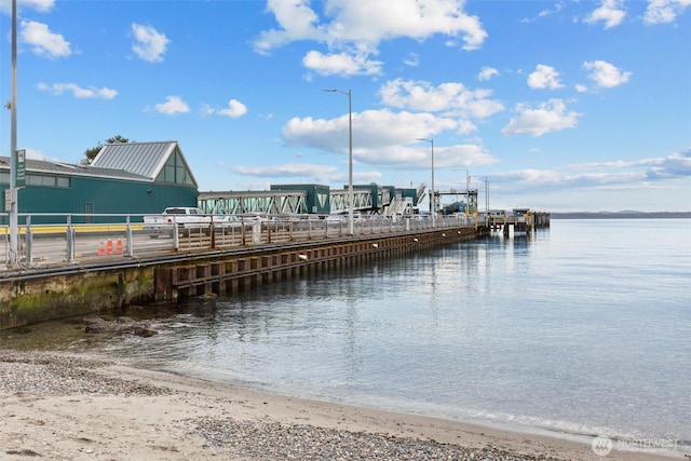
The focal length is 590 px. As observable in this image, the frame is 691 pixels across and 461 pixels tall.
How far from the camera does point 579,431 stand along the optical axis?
336 inches

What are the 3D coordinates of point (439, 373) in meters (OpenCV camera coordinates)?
(1.94, 2.92, 12.05)

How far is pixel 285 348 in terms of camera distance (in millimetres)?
14422

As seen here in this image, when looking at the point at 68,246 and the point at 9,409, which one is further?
the point at 68,246

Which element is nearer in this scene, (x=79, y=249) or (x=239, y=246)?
(x=79, y=249)

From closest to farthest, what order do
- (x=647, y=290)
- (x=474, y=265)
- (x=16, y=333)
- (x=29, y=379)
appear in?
(x=29, y=379) < (x=16, y=333) < (x=647, y=290) < (x=474, y=265)

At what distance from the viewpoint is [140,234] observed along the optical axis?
858 inches

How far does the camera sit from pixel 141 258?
20.5 m

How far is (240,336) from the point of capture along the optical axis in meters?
15.9

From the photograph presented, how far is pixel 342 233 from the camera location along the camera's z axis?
4372 centimetres

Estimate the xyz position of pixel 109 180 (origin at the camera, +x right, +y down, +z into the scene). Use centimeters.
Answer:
(-1647, -347, 4100)

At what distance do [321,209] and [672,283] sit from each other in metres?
53.5

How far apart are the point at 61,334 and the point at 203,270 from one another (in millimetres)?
9630

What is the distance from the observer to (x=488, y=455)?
269 inches

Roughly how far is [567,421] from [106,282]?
1505cm

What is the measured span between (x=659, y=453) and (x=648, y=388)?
12.5ft

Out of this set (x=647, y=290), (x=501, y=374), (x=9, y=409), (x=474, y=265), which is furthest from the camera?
(x=474, y=265)

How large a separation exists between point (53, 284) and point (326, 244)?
23053 mm

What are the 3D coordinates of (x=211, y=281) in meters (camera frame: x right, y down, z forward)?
(-5.69, 2.15, 24.84)

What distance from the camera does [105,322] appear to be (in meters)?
15.9

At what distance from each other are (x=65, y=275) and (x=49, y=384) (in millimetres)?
9273

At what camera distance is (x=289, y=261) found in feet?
111

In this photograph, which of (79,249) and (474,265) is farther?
(474,265)
